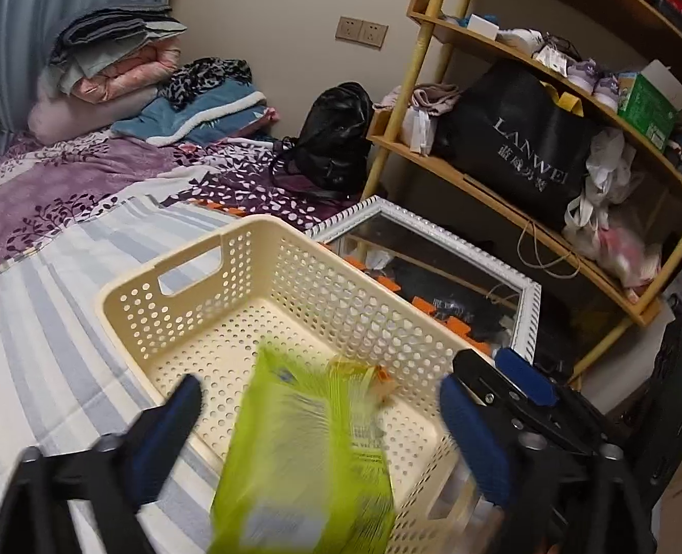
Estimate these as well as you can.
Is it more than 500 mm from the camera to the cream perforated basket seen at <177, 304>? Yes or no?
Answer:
No.
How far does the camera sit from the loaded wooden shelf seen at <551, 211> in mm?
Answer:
546
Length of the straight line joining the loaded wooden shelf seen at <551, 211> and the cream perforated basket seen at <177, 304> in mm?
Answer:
679
